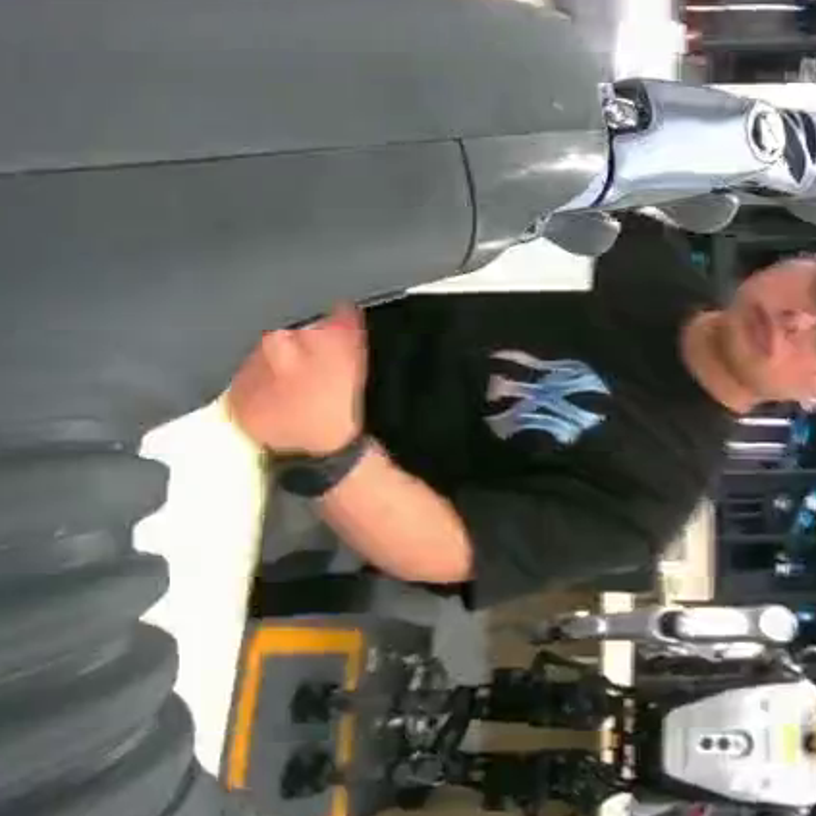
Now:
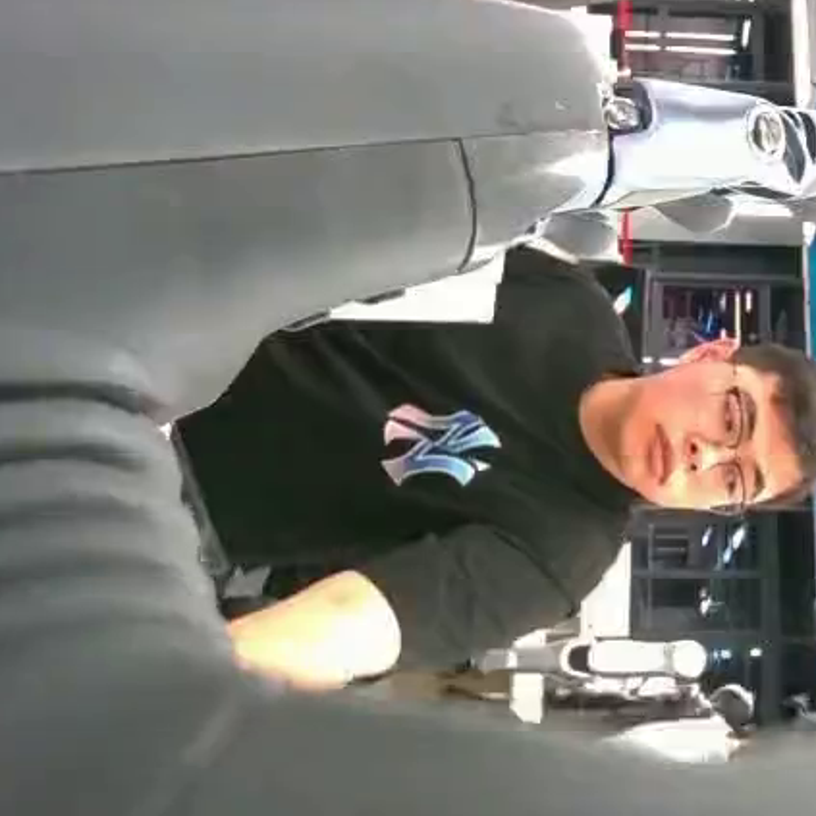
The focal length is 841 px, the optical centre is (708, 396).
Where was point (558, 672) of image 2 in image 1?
[648, 638]
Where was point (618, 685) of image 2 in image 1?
[705, 650]
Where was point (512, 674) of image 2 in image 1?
[602, 640]
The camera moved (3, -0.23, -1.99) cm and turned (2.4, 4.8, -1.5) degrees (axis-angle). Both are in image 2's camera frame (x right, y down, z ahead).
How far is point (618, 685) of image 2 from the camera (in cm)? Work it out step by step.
Match in image 1: (705, 650)
Lens distortion: small
Corrected for the turn = (705, 650) rotated by (-2.4, -4.8, 1.5) degrees = (627, 689)
Disparity in x = 627 - 618 = 9 px, too small to triangulate
Depth ~ 216.4 cm
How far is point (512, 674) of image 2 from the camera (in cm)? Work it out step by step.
Match in image 1: (602, 640)
Lens distortion: small
Corrected for the turn = (602, 640) rotated by (-2.4, -4.8, 1.5) degrees = (521, 679)
Disparity in x = 521 - 512 = 9 px, too small to triangulate
Depth ~ 220.9 cm
